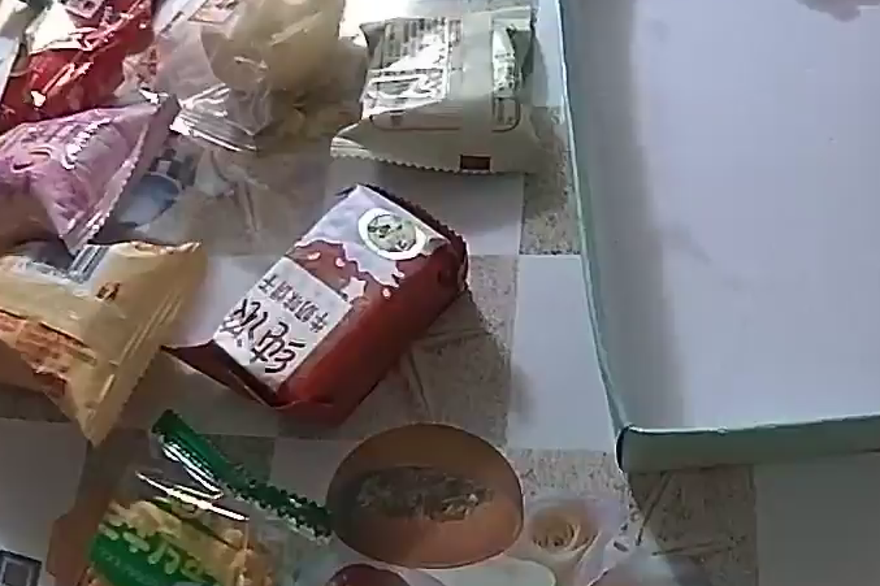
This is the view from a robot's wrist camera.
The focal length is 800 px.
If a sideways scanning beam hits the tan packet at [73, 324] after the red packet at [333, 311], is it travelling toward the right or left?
Left
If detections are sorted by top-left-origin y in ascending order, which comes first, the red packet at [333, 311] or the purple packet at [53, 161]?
The purple packet
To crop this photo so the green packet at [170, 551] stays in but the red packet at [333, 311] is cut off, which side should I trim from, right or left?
Right
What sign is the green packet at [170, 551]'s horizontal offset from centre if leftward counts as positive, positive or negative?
Positive
